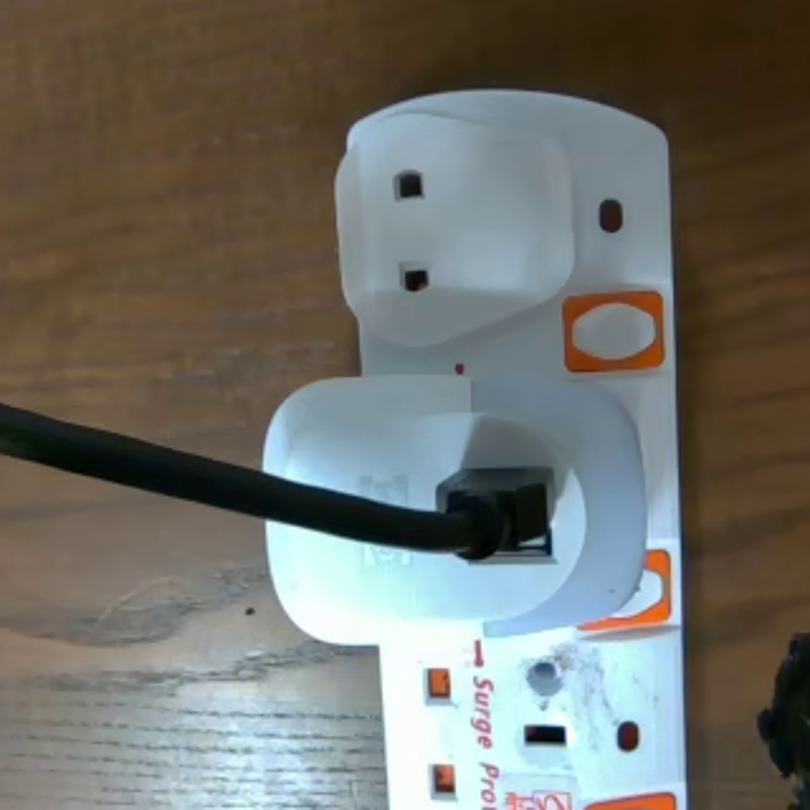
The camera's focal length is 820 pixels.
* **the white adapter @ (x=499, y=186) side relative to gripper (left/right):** right
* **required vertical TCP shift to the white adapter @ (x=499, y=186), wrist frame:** up 48mm
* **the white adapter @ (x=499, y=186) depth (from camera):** 162mm
